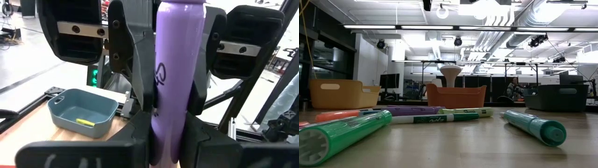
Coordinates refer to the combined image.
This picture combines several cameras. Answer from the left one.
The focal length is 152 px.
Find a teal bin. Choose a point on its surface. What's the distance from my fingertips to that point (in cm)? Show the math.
Where the fingertips would meet: at (164, 112), depth ~ 11.0 cm
Teal bin: at (84, 112), depth ~ 61.4 cm
Ahead = object depth - fingertip depth = 61.4 - 11.0 = 50.4 cm
Right of the fingertips ~ -28.0 cm
Down from the fingertips ~ 8.8 cm
Straight-line distance = sqrt(ahead**2 + right**2 + down**2) = sqrt(50.4**2 + (-28.0)**2 + 8.8**2) = 58.3 cm
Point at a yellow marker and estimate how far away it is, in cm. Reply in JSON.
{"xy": [85, 122], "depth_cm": 53.5}
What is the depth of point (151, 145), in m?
0.06
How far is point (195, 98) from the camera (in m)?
0.07
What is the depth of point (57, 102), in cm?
54.1
